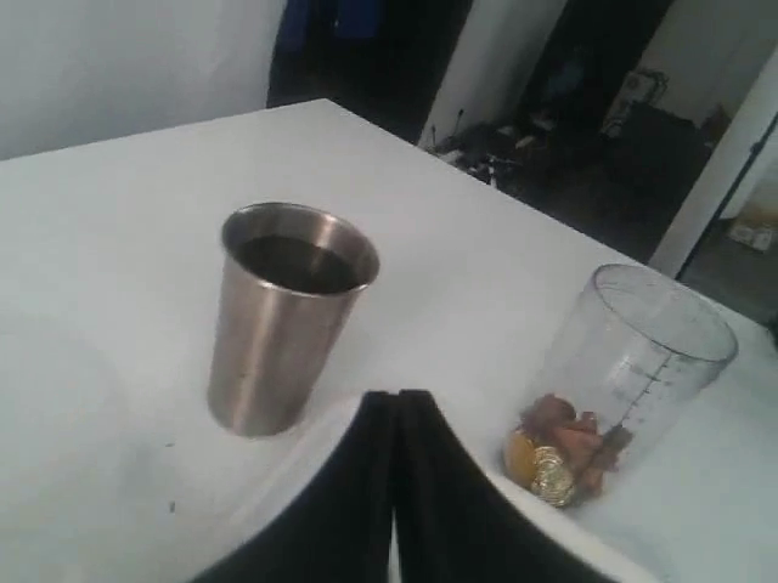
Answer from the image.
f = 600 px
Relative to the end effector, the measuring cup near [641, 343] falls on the right.
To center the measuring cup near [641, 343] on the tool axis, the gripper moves 13 centimeters right and 8 centimeters down.
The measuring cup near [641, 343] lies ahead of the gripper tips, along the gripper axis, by 19 centimeters.
